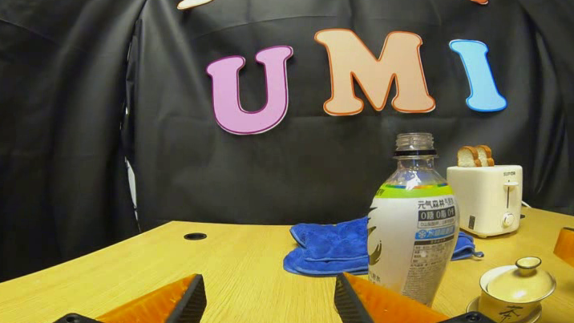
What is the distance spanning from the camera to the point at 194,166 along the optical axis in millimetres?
683

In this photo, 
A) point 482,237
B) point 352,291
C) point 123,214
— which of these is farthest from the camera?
point 123,214

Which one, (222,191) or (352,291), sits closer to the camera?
(352,291)

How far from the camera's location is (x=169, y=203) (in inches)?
26.48

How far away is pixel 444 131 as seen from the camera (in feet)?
2.228

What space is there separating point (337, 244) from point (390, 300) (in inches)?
12.41

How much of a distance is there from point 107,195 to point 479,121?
1167 millimetres

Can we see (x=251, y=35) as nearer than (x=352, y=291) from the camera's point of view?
No

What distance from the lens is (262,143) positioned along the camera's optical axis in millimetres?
685

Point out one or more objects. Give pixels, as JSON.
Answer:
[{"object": "teacup", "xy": [515, 296]}, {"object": "water bottle", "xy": [413, 225]}]

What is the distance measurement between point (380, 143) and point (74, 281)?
74.9 centimetres

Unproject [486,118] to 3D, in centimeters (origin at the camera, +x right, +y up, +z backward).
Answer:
(67.7, 16.8, -66.5)

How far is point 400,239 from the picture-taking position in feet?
0.437

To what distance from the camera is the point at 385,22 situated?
0.682m

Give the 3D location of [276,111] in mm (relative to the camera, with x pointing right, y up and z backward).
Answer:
(-29, 154, -686)

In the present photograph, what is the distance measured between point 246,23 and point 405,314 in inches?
34.29

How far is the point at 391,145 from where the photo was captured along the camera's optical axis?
26.57 inches

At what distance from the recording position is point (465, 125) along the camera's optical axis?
677 millimetres
